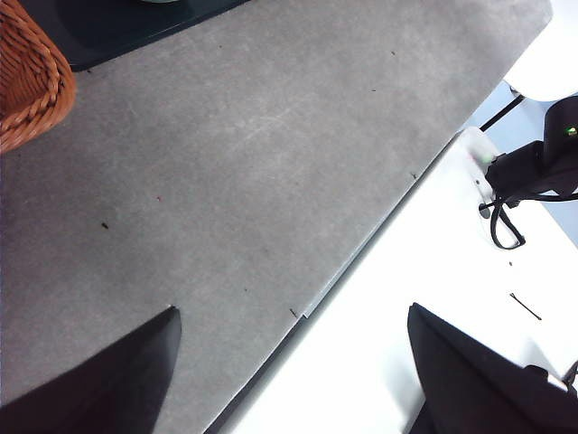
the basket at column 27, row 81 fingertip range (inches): 9
